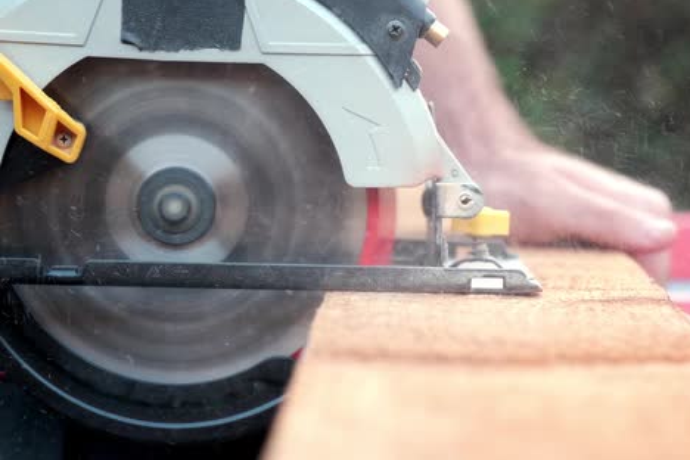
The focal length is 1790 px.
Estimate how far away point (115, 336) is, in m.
0.921
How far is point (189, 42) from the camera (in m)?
0.900
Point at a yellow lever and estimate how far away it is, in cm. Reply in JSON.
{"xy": [484, 224], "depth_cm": 95.3}
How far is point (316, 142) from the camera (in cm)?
92.2
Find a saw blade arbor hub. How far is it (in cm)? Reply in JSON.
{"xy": [176, 207], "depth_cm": 91.1}
